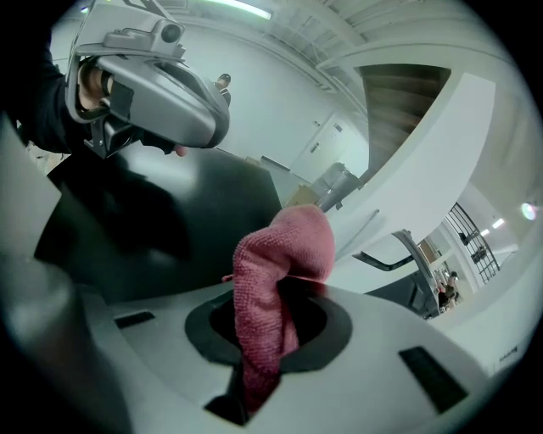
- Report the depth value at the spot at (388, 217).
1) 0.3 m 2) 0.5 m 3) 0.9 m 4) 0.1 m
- 3) 0.9 m
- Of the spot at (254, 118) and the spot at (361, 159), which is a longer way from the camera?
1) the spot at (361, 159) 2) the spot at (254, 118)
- 1) the spot at (361, 159)
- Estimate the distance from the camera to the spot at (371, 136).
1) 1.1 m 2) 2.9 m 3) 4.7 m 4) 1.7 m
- 4) 1.7 m
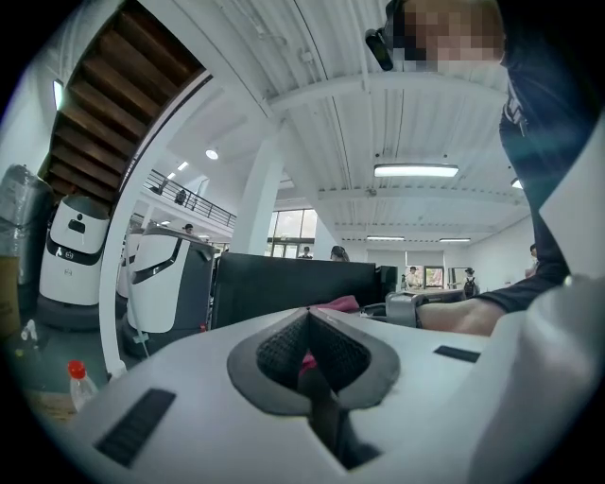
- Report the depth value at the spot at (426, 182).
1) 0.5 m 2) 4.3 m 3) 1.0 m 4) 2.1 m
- 4) 2.1 m
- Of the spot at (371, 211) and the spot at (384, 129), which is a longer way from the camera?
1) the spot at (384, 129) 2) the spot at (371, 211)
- 2) the spot at (371, 211)
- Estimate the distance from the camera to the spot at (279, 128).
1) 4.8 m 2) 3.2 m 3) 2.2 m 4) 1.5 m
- 4) 1.5 m
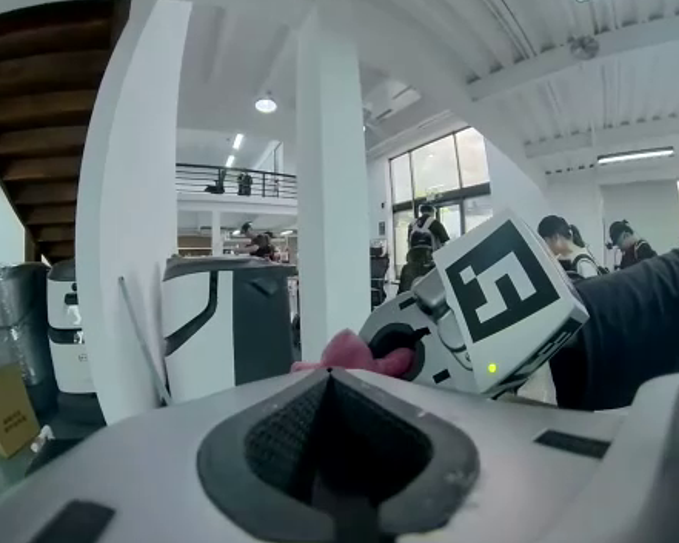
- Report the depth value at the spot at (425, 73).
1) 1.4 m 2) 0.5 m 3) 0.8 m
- 1) 1.4 m
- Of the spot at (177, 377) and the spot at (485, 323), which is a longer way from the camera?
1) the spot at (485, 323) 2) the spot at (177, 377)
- 2) the spot at (177, 377)
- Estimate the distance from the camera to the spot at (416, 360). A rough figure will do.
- 0.2 m
